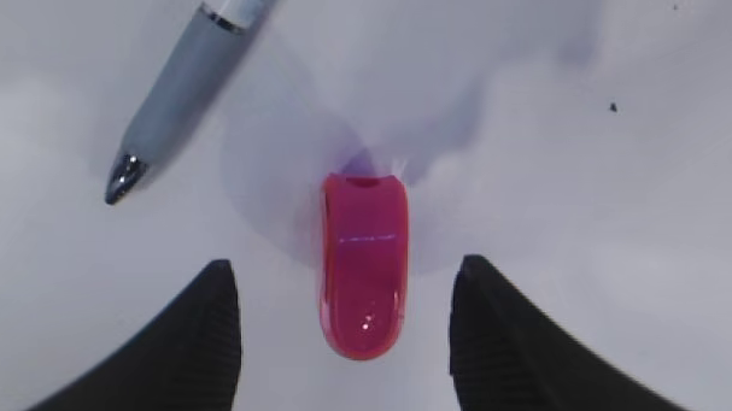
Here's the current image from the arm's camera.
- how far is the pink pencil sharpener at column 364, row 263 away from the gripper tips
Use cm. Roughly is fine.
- roughly 1 centimetre
